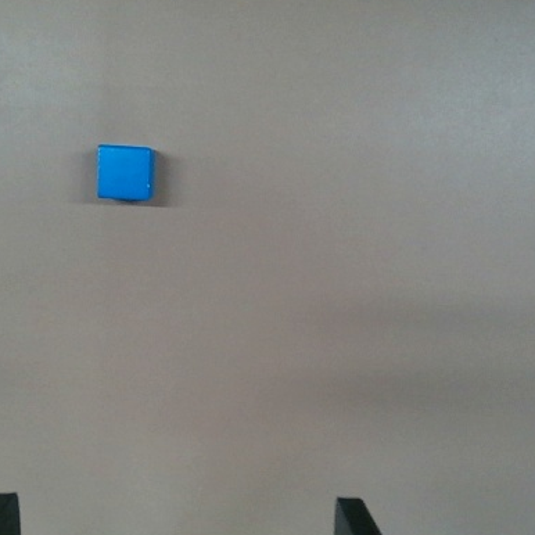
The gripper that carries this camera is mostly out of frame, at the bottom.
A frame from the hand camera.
Q: how far from the blue block at (x=126, y=167) are the gripper tips right now
Measure in meters. Use a full sentence.
A: The separation between the fingertips and the blue block at (x=126, y=167) measures 0.40m.
